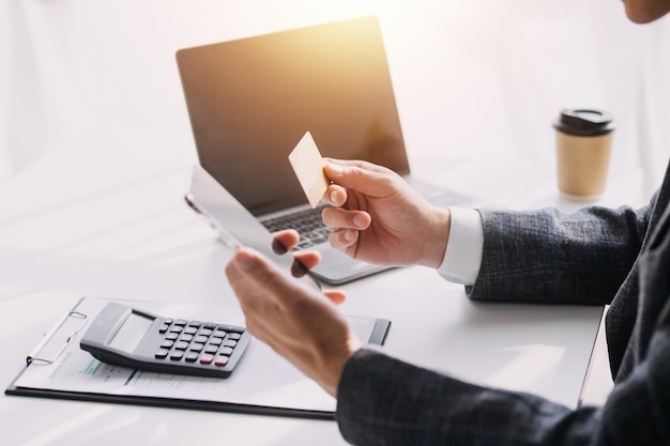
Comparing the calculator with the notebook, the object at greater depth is the notebook.
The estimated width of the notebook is 1.0ft.
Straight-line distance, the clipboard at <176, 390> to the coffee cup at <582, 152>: 2.0ft.
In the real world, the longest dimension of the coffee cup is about 0.3ft.
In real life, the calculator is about 0.5ft long.
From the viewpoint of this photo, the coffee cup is 4.7ft away.
